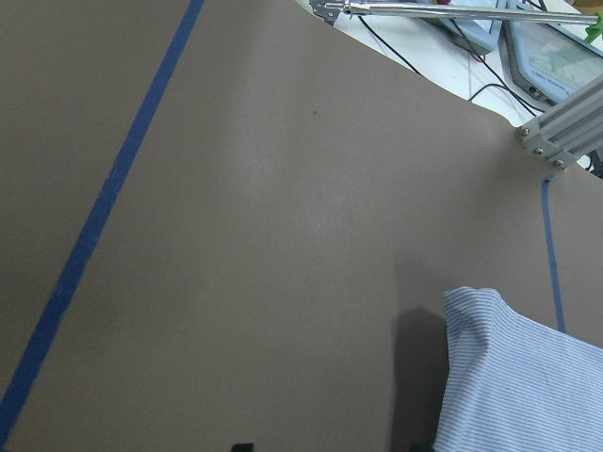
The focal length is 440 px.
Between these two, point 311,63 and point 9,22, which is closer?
point 9,22

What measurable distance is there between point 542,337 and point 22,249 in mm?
373

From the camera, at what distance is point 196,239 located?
0.278 m

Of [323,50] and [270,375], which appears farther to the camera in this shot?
[323,50]

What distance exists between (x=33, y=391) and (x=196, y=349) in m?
0.081

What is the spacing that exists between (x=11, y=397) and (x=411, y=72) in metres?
0.431

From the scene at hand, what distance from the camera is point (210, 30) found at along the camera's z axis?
1.165 ft

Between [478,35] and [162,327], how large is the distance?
2.285 feet

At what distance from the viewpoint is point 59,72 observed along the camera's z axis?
0.929ft

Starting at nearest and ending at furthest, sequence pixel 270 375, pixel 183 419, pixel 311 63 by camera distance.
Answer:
pixel 183 419, pixel 270 375, pixel 311 63

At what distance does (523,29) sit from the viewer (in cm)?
80.3

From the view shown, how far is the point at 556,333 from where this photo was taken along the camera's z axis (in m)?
0.364

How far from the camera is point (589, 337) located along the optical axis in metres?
0.413

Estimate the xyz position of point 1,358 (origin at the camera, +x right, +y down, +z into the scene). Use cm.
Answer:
(-14.5, 6.3, 21.0)

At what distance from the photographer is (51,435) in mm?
207

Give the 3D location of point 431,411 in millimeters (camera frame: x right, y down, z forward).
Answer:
(90, 128, 305)

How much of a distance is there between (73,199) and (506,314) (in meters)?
0.303

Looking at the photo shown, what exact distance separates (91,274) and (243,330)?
92 millimetres

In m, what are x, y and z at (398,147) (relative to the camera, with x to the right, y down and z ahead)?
(0.088, -0.074, 0.400)

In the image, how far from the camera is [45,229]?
9.52 inches

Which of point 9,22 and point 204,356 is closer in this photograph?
point 204,356

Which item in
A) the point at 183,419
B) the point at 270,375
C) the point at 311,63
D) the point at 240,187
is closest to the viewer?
the point at 183,419

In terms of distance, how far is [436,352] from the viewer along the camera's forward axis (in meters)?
0.327
